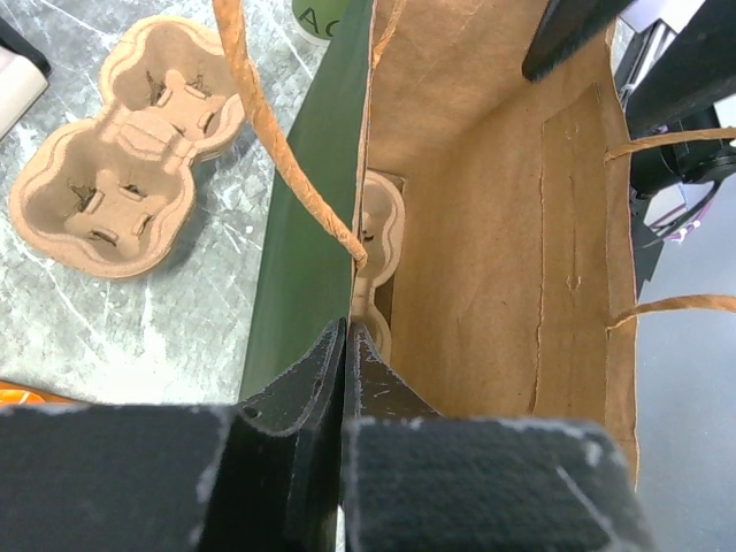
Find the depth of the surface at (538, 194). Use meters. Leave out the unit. 0.231
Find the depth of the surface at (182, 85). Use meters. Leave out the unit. 0.389
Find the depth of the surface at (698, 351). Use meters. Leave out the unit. 0.553
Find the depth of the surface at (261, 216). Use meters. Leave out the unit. 0.407
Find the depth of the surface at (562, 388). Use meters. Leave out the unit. 0.195
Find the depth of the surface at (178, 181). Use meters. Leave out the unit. 0.334
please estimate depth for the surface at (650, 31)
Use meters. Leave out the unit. 0.673
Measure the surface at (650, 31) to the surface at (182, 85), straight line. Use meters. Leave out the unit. 0.686
